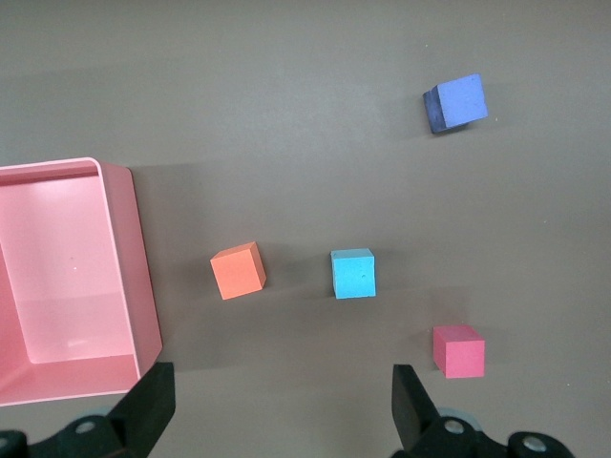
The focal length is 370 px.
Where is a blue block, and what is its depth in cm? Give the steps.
Pixel: (454, 104)
Edges: (426, 111), (483, 95)
Apparent size = sqrt((483 - 426)^2 + (111 - 95)^2) = 59 px
Actual size: about 7.7 cm
Distance from the camera = focal length * actual size / apparent size = 370 * 7.7 / 59 = 48.3 cm
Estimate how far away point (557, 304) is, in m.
0.599
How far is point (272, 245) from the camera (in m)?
0.582
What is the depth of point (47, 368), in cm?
59.1
